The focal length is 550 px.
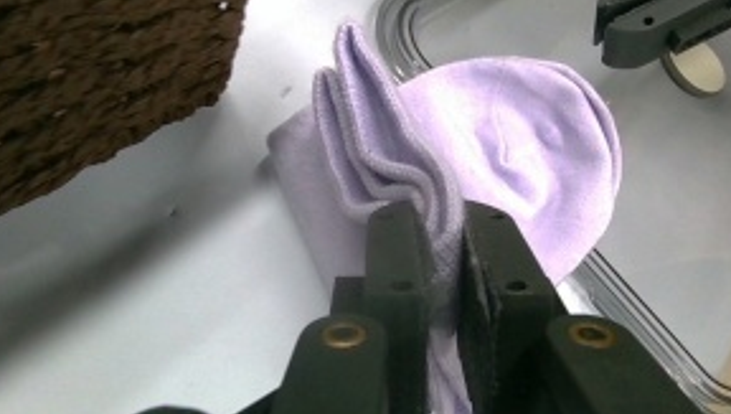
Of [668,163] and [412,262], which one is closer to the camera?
[412,262]

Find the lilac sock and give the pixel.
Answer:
(506, 151)

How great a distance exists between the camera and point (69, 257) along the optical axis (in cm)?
13.5

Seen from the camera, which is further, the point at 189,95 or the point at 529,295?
the point at 189,95

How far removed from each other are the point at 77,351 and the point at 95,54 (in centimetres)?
6.7

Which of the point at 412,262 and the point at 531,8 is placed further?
the point at 531,8

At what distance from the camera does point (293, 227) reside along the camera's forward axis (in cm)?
16.0

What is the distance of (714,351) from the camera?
0.196m

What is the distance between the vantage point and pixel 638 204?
213mm

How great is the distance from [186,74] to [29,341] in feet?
0.240

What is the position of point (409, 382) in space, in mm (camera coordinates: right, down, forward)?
(6, 24, 76)

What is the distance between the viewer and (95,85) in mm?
122

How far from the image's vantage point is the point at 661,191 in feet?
0.727

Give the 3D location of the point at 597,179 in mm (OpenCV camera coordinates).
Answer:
(72, -9, 169)

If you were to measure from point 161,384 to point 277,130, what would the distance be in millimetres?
73

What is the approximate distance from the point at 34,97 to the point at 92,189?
38mm

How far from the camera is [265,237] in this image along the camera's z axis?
15.5 cm

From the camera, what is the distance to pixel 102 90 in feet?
0.405
